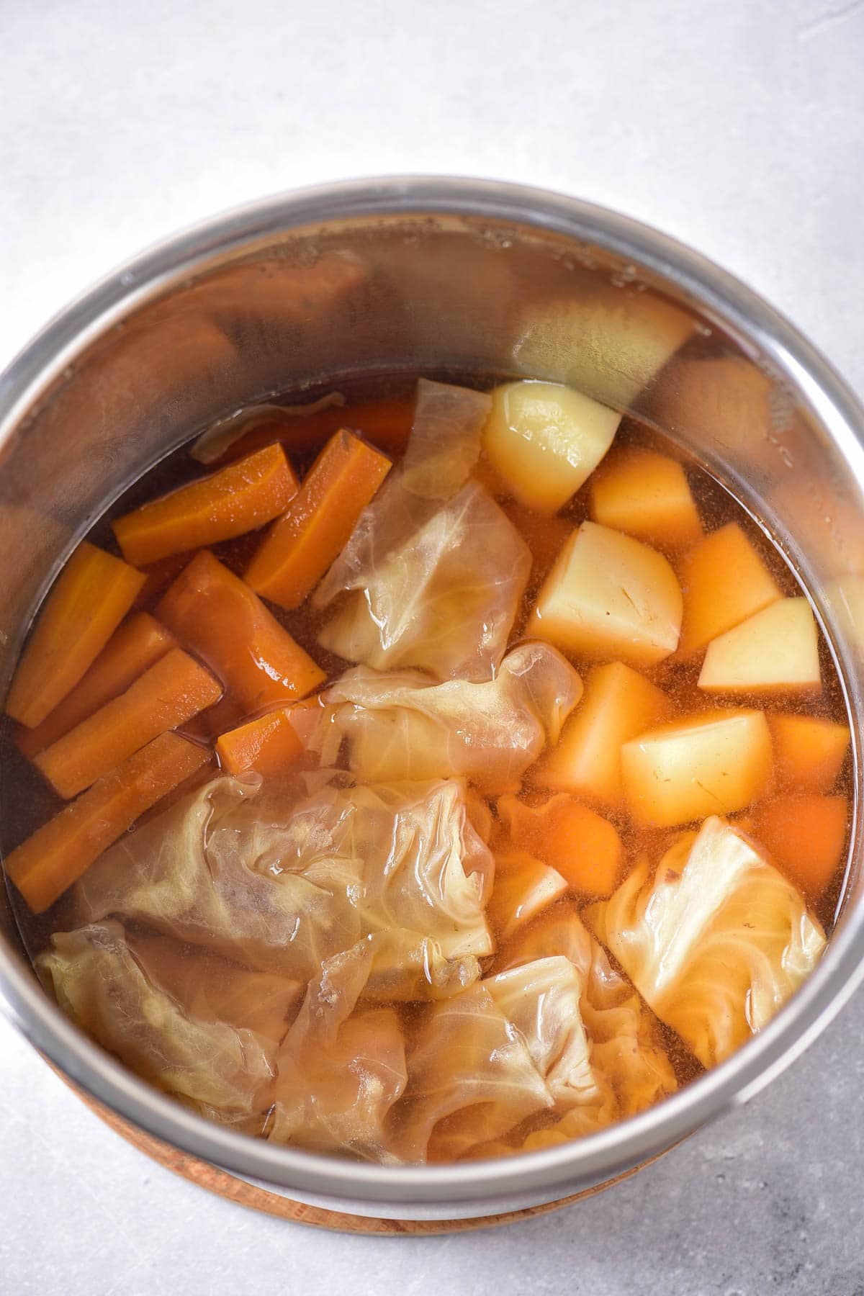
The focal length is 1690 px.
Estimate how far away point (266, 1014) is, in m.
0.40
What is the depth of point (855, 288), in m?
0.45
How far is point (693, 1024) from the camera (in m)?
0.41
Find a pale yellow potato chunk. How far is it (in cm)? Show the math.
Location: (697, 767)
Edges: (625, 792), (770, 741)
Apparent size = √((770 − 625)² + (792 − 741)²) = 154 px
Actual size ≈ 3.9 cm
Distance = focal length × actual size / apparent size = 1690 × 3.9 / 154 = 42.8 cm
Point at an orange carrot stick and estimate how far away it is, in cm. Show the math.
Location: (209, 508)
Edges: (121, 547), (293, 472)
Apparent size = √((293 − 121)² + (547 − 472)²) = 188 px
Actual size ≈ 4.9 cm
Distance = focal length × actual size / apparent size = 1690 × 4.9 / 188 = 44.0 cm
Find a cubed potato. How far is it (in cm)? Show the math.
Location: (609, 599)
Edges: (547, 577), (680, 625)
Apparent size = √((680 − 547)² + (625 − 577)²) = 141 px
Actual size ≈ 3.6 cm
Distance = focal length × actual size / apparent size = 1690 × 3.6 / 141 = 43.1 cm
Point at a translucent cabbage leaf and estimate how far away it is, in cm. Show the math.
Location: (309, 880)
Edges: (96, 865), (489, 892)
Apparent size = √((489 − 96)² + (892 − 865)²) = 394 px
Actual size ≈ 9.6 cm
Distance = focal length × actual size / apparent size = 1690 × 9.6 / 394 = 41.2 cm
